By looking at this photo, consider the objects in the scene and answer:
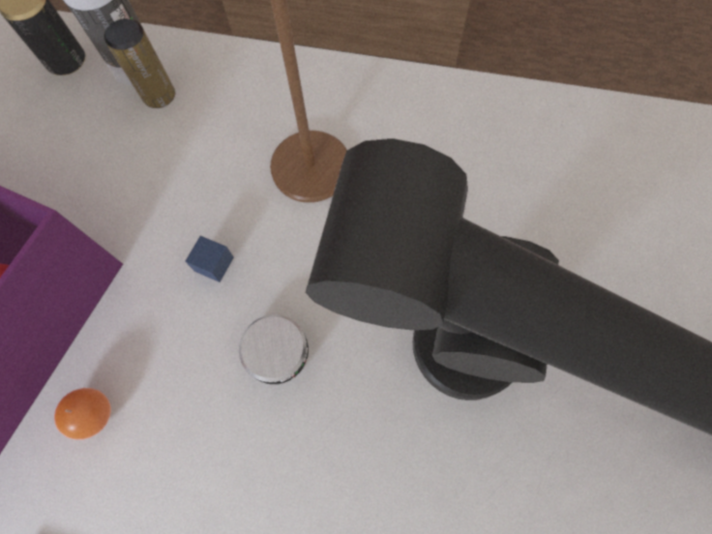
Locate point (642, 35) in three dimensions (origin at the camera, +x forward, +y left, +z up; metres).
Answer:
(1.887, -1.047, 0.845)

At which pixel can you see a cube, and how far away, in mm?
(210, 258), 691 mm

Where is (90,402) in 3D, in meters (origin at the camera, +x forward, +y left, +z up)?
(0.623, 0.312, -0.160)

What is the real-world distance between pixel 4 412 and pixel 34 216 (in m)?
0.236

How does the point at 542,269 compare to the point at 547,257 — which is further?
the point at 547,257

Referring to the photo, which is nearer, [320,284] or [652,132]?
[320,284]

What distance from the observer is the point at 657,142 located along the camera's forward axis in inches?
30.89

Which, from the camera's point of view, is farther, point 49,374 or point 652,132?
point 652,132

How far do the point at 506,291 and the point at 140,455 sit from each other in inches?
19.66

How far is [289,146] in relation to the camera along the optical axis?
2.553 ft

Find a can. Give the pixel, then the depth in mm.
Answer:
(274, 349), 654 mm

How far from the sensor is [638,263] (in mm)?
720

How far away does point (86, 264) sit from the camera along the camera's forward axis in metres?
0.660

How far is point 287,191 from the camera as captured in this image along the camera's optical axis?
753 mm

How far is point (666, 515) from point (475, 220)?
42.9 cm

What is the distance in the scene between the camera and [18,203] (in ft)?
1.988

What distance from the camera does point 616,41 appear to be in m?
1.880

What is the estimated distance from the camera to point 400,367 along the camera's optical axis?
0.678m

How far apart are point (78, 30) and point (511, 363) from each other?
0.874 m
